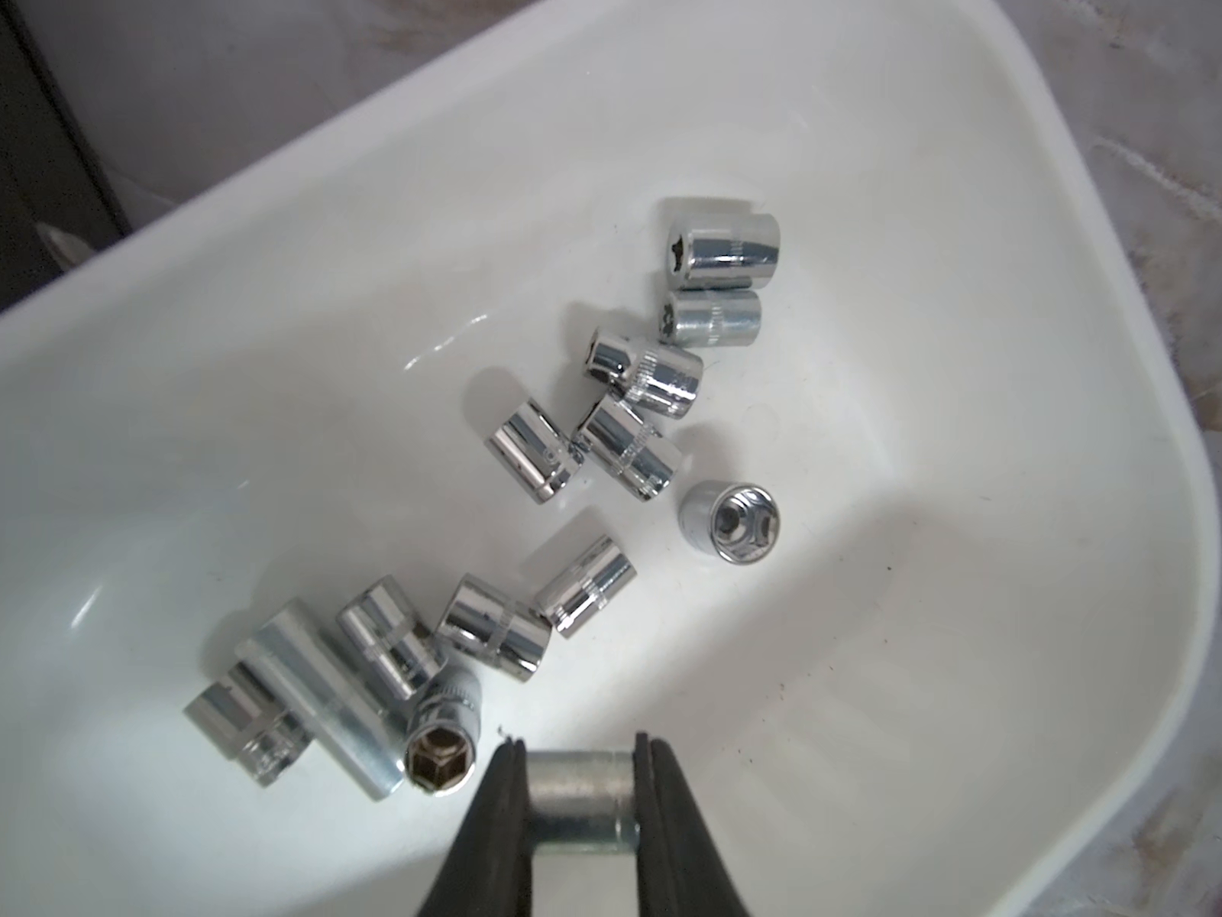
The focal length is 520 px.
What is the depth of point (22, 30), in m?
0.112
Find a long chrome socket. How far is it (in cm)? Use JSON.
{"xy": [289, 657], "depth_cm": 11.8}
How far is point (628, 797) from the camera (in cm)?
8.3
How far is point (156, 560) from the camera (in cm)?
11.8
